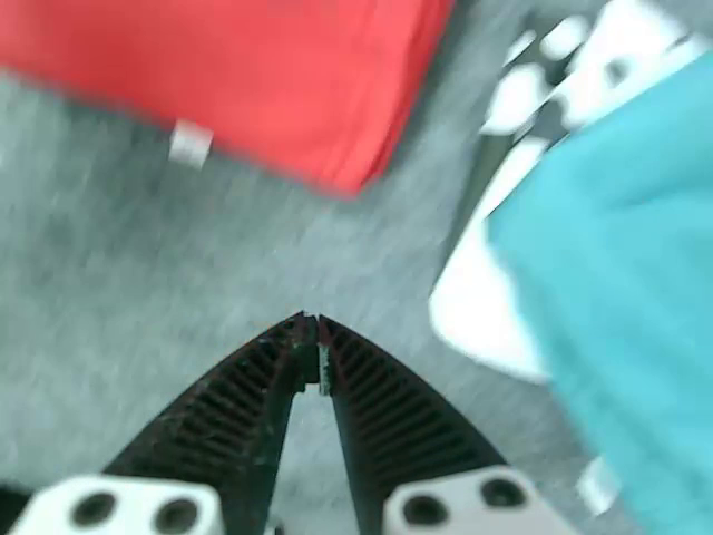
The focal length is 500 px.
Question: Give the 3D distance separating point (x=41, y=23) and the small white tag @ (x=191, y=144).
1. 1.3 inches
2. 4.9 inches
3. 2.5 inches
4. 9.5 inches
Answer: 3

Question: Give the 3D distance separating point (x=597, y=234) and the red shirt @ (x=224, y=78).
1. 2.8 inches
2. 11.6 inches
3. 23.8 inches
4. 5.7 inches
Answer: 4

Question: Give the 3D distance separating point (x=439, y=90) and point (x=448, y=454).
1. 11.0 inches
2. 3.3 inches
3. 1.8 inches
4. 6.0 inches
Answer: 4

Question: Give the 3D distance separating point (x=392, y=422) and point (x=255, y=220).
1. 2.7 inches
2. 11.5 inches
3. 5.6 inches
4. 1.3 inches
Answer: 3

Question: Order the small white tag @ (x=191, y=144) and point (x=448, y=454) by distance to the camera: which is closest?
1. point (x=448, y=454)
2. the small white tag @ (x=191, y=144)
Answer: 1

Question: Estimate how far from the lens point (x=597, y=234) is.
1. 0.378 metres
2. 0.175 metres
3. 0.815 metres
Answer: 2

